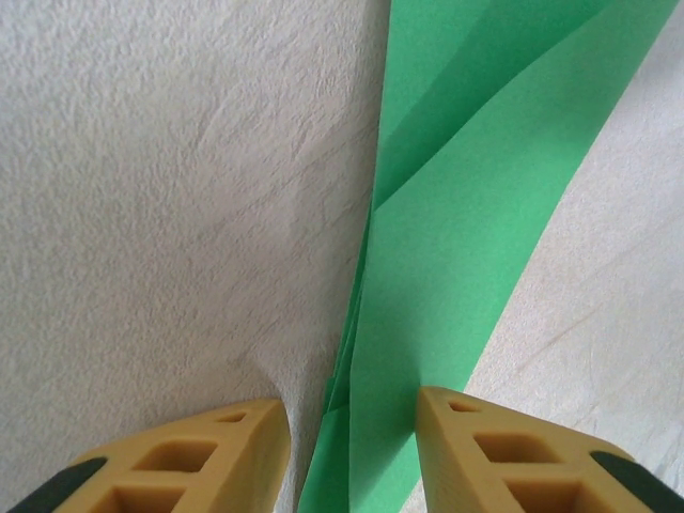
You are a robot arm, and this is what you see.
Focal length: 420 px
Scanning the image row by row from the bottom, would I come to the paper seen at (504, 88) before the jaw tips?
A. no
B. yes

A

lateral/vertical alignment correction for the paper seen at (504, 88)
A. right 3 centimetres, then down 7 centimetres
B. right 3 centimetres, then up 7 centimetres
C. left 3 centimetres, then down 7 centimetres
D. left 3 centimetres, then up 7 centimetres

B

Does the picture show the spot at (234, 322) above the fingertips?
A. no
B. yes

B

